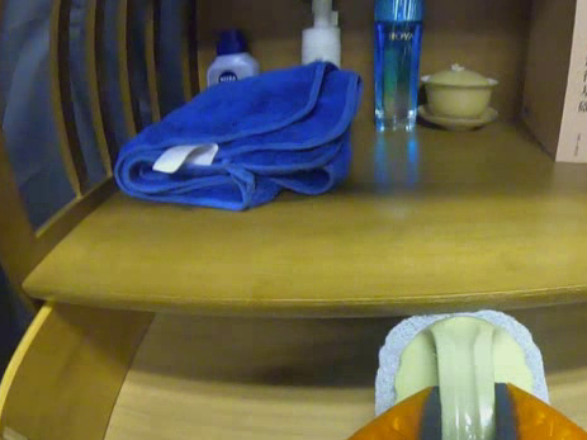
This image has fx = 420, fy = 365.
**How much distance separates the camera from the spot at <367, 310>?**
roughly 20cm

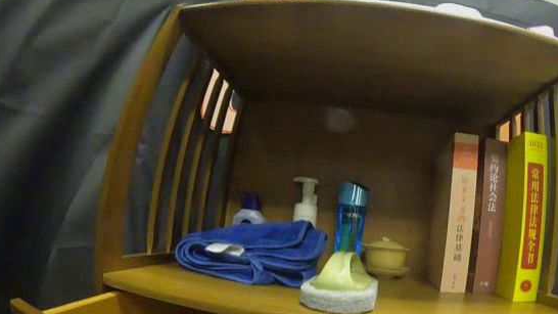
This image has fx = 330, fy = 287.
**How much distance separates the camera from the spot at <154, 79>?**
roughly 43cm

